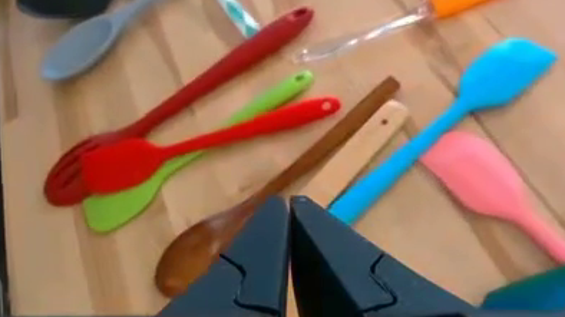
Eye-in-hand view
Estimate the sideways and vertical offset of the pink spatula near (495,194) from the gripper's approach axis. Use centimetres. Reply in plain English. To center the pink spatula near (495,194) on the tool axis, the gripper moves 13.6 centimetres right and 7.4 centimetres down.
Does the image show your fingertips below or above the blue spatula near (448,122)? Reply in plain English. In the image, the fingertips are below the blue spatula near (448,122).
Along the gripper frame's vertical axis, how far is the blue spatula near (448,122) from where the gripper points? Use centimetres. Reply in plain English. The up/down offset of the blue spatula near (448,122) from the tool axis, in the gripper frame, is 4.4 centimetres down.
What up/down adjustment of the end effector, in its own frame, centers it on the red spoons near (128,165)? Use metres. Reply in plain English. The up/down move of the end effector in its own frame that lines it up with the red spoons near (128,165) is 0.091 metres down.
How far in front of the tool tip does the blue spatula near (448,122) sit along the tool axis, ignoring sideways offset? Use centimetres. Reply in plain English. Along where the gripper points, the separation between its tips and the blue spatula near (448,122) is 20.2 centimetres.
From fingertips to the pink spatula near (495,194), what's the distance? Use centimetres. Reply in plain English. Distance from the claw tips to the pink spatula near (495,194) is estimated at 22.0 centimetres.
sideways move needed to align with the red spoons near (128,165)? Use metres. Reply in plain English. With respect to the gripper tips, the lateral displacement of the red spoons near (128,165) is 0.107 metres left.
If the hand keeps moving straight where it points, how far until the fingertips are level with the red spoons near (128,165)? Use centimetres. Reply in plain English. Along the gripper's pointing direction, the red spoons near (128,165) lies ahead of the fingertips by 23.9 centimetres.
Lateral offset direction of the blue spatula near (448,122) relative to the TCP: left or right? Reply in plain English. Relative to the end effector, the blue spatula near (448,122) falls on the right.
